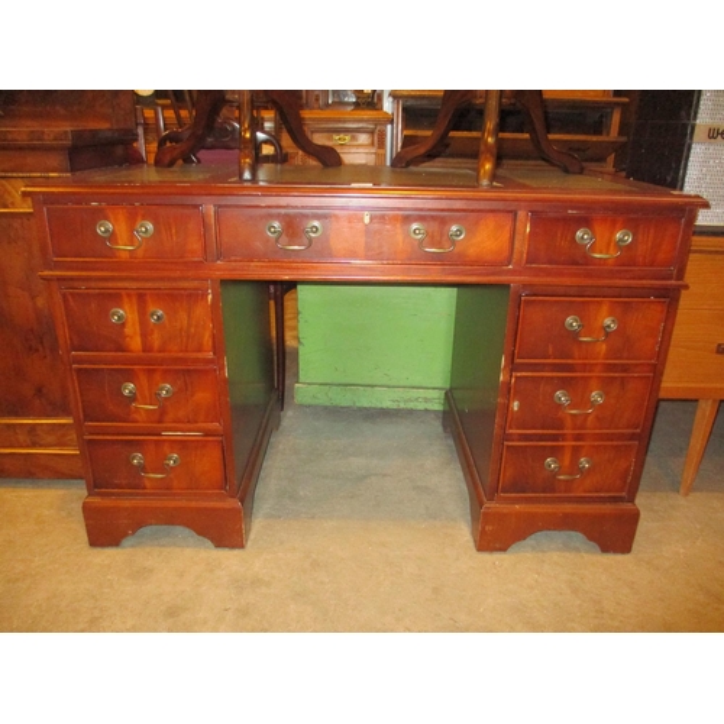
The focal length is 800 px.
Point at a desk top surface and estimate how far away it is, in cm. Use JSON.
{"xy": [362, 183], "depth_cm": 159.3}
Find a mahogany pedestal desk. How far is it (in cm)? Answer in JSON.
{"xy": [364, 225], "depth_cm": 153.3}
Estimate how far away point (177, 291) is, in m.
1.577
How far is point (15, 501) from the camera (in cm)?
190.5
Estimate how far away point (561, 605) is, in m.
1.615
